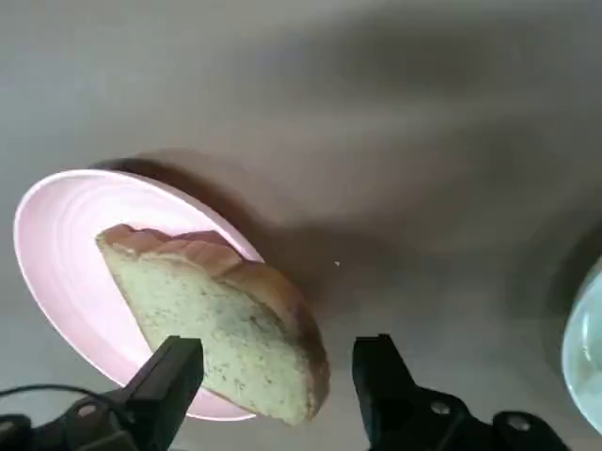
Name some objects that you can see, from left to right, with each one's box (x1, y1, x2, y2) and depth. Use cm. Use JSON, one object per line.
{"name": "pink plate", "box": [14, 170, 262, 421], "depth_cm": 23.2}
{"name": "bread slice", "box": [97, 225, 330, 425], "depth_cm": 18.0}

